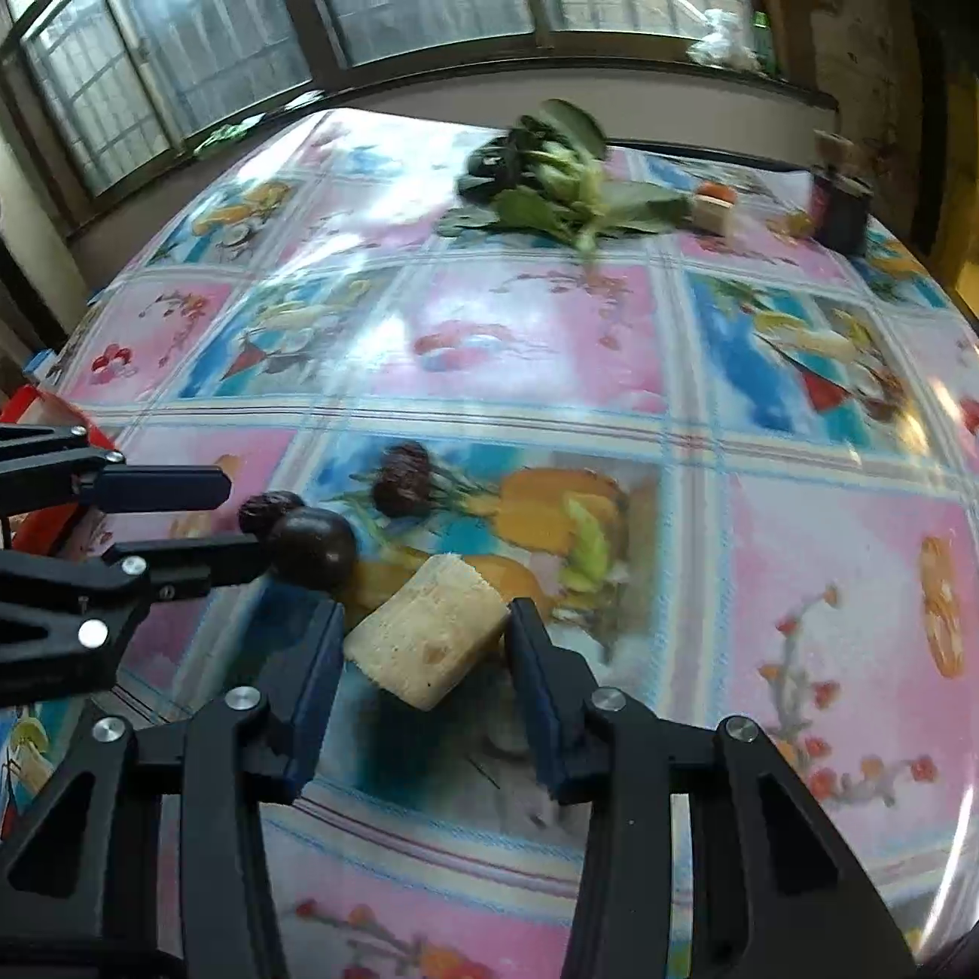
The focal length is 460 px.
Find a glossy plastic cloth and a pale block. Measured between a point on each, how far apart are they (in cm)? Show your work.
Glossy plastic cloth: pixel (579, 355), depth ≈ 18.4 cm
Pale block: pixel (428, 629), depth ≈ 10.5 cm
Gap in the image plane ≈ 11.3 cm
Depth gap = 18.4 − 10.5 = 7.9 cm
Distance = √(gap in the image plane² + depth gap²) = √(11.3² + 7.9²) = 13.8 cm
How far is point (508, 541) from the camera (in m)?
0.143
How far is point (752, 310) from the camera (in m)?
0.178
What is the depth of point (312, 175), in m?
0.364
